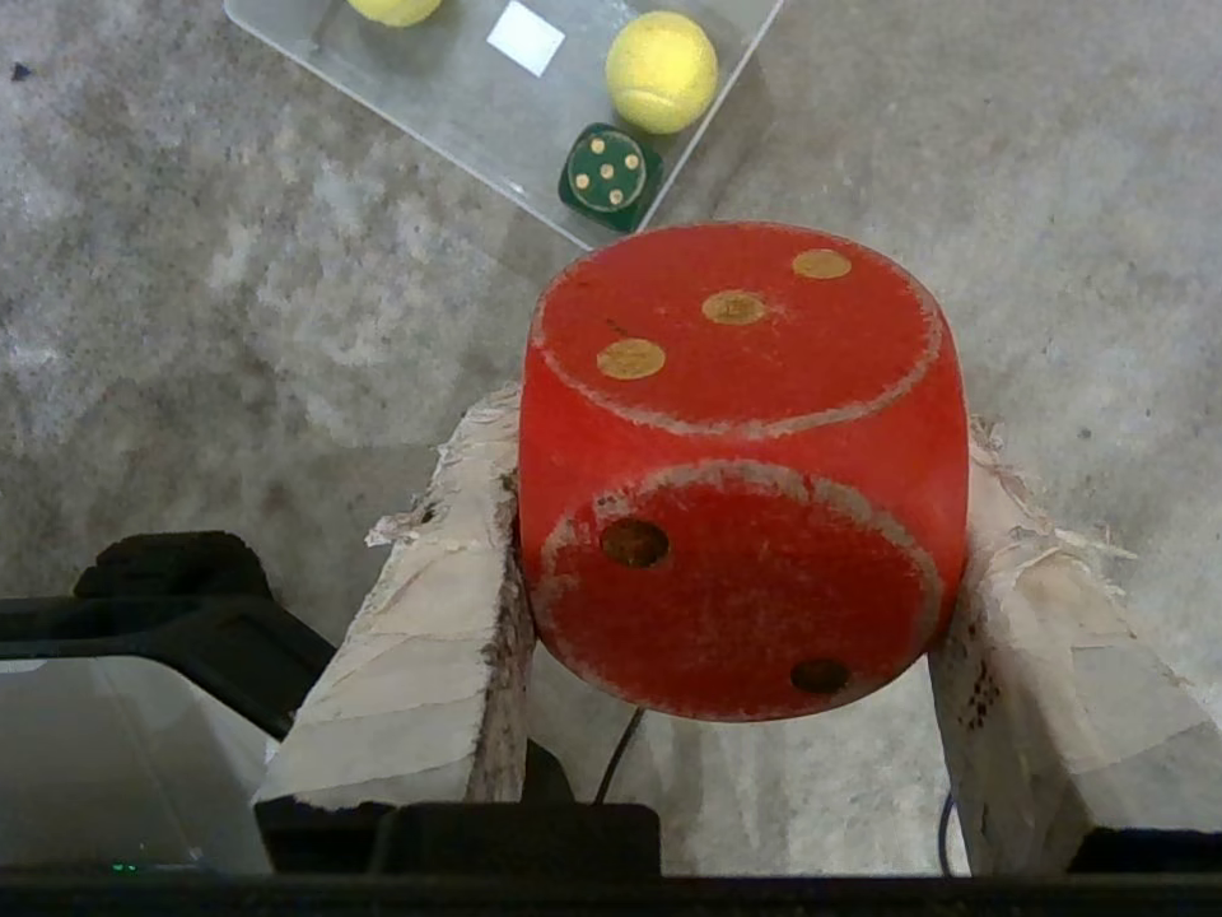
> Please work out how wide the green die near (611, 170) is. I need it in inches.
2 inches
